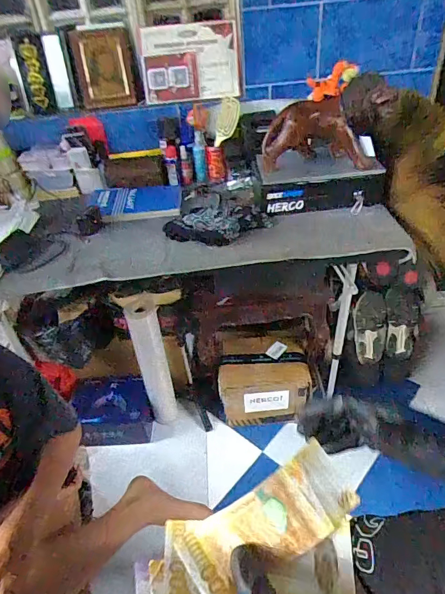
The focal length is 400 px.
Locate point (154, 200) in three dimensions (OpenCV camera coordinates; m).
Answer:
(-0.207, -0.292, 1.213)

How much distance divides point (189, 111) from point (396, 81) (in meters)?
0.62

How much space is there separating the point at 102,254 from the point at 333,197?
0.62m

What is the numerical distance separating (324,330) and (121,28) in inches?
43.53

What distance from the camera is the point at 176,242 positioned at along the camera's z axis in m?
1.01

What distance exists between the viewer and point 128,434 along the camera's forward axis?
53.41 inches

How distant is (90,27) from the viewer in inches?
46.03

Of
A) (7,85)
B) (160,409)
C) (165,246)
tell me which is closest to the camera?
(165,246)

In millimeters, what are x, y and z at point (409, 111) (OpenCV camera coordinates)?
(460, -457, 985)

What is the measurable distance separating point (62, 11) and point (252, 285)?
3.152 ft

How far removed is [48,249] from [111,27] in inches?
27.50

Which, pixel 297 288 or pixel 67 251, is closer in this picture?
pixel 67 251

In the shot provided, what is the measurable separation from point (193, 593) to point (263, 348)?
105.5 cm

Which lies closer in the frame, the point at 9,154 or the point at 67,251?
the point at 67,251

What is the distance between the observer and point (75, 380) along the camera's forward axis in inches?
51.61

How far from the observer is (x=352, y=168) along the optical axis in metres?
1.03

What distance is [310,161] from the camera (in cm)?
105.2

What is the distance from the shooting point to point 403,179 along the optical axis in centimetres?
104.9

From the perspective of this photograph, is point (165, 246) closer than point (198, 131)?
Yes

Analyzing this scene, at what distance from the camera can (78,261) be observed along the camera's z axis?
38.98 inches

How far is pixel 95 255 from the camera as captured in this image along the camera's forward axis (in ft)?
3.28

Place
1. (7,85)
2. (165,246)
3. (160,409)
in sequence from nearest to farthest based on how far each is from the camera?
(165,246), (7,85), (160,409)

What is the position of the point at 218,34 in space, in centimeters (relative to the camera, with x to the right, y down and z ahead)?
(-1.2, -76.4, 116.4)
